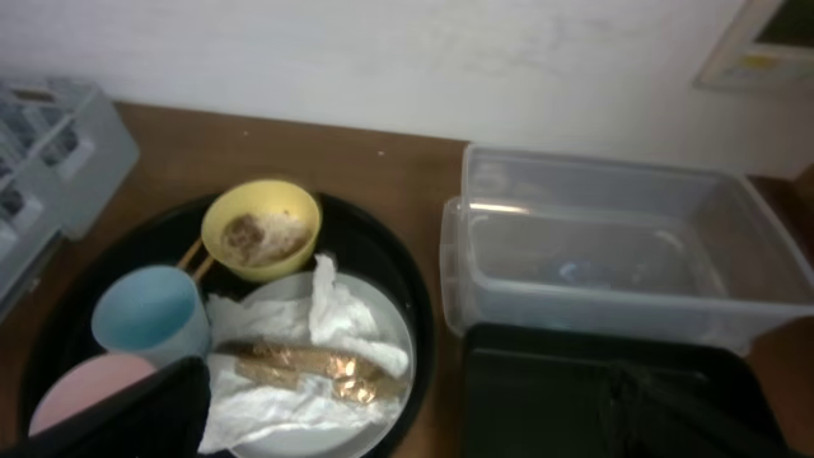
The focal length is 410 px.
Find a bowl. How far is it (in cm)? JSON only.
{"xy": [267, 196], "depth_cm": 47.7}
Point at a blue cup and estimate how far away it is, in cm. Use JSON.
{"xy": [148, 322], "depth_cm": 35.9}
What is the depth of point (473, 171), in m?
0.480
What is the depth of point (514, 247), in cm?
49.4
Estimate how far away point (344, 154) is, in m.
0.586
